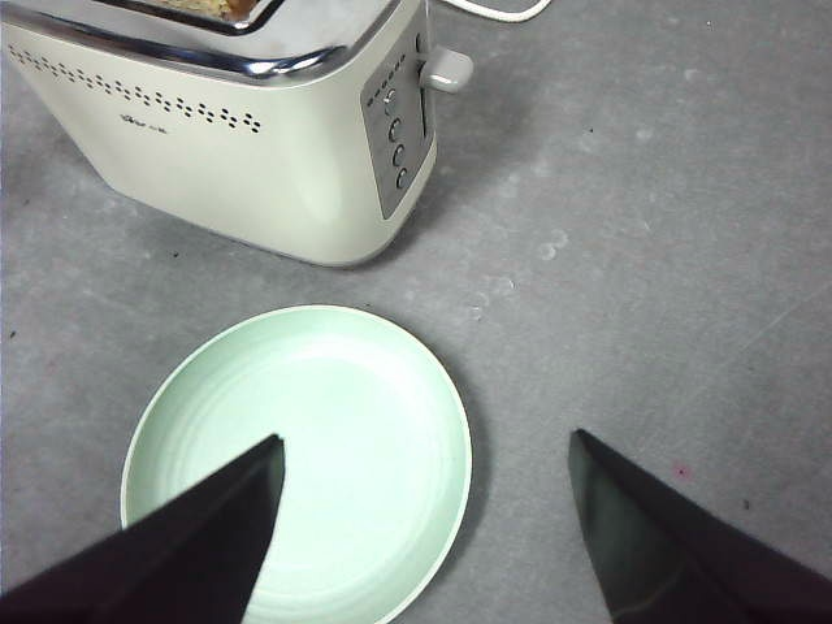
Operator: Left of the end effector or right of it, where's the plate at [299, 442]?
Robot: Hmm, left.
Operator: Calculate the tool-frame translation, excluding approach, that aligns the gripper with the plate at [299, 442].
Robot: Go 80 millimeters left and 138 millimeters down.
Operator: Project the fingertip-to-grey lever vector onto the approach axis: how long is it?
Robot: About 272 millimeters, forward only.
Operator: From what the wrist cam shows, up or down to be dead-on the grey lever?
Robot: Nudge it up.
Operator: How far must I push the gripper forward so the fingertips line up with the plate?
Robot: 208 millimeters ahead.
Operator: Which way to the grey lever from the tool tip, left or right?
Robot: It's right for the grey lever.
